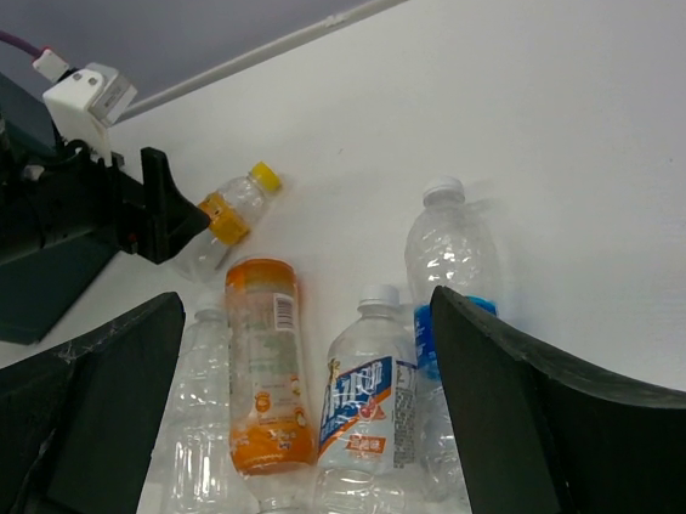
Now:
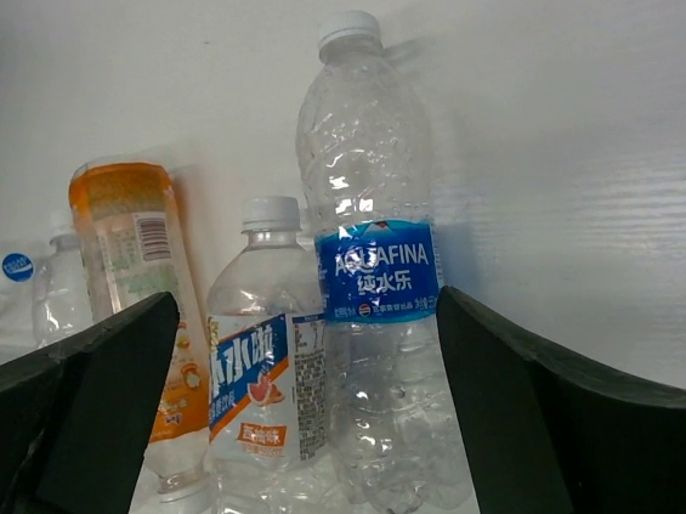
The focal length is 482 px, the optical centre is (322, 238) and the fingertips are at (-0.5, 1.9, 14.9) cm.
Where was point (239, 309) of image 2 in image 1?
[357, 352]
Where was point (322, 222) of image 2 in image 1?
[421, 298]
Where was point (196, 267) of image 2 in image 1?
[304, 342]
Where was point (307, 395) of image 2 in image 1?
[402, 419]
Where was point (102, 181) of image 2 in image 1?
[256, 268]
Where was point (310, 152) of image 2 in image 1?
[418, 252]
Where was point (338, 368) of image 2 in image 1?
[426, 399]
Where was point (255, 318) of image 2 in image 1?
[369, 358]
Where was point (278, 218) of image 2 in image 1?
[386, 299]
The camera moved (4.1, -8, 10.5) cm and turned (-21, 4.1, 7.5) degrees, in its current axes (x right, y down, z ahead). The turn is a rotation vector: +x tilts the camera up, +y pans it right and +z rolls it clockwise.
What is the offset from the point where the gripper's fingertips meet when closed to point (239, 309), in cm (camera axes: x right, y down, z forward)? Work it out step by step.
Match in image 1: (357, 352)
Lens distortion: small
Corrected for the turn = (357, 352) rotated by (21, -4.1, -7.5) degrees = (325, 170)
Parallax in y = 170 - 309 = -139 px
Pixels from centre = 170 - 238 = -68 px
Depth = (focal length * move down - pixels from centre * move ahead) / parallax = (482 * (-8) - (-68) * 10.5) / (-139) = (-3856 - (-714)) / (-139) = -3142 / (-139) = 22.6 cm
Right of the camera = (x - centre x) * depth / focal length = (239 - 322) * 22.6 / 482 = -3.9 cm
Down from the camera = (y - centre y) * depth / focal length = (309 - 238) * 22.6 / 482 = 3.3 cm
From the fingertips = (right, down, depth) - fingertips = (-3.9, 3.3, 22.6) - (-0.5, 1.9, 14.9) = (-3.4, 1.4, 7.7) cm
Between the fingers? no
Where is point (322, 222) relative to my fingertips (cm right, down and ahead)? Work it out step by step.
Match in image 1: (421, 298)
Lens distortion: small
Corrected for the turn = (421, 298) rotated by (21, -4.1, -7.5) degrees = (383, 108)
Parallax in y = 108 - 222 = -114 px
Pixels from centre = 108 - 238 = -130 px
Depth = (focal length * move down - pixels from centre * move ahead) / parallax = (482 * (-8) - (-130) * 10.5) / (-114) = (-3856 - (-1365)) / (-114) = -2491 / (-114) = 21.9 cm
Right of the camera = (x - centre x) * depth / focal length = (322 - 322) * 21.9 / 482 = 0.0 cm
Down from the camera = (y - centre y) * depth / focal length = (222 - 238) * 21.9 / 482 = -0.7 cm
From the fingertips = (right, down, depth) - fingertips = (0.0, -0.7, 21.9) - (-0.5, 1.9, 14.9) = (0.5, -2.6, 7.0) cm
Between the fingers? no
